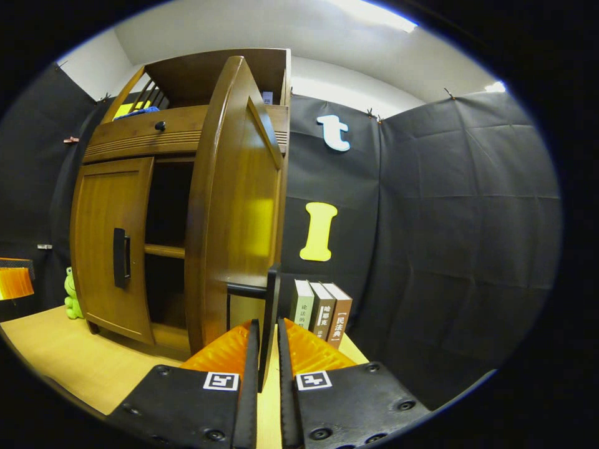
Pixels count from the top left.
**Question:** So how far is the spot at (353, 192) from the spot at (324, 173)?
1) 4.5 inches 2) 7.5 inches
**Answer:** 2) 7.5 inches

**Question:** is the camera less than 10 inches away from the spot at (225, 122)
1) Yes 2) No
**Answer:** 1) Yes

**Question:** Pick the nearer of the spot at (399, 240) and the spot at (296, 353).
1) the spot at (399, 240) 2) the spot at (296, 353)
**Answer:** 2) the spot at (296, 353)

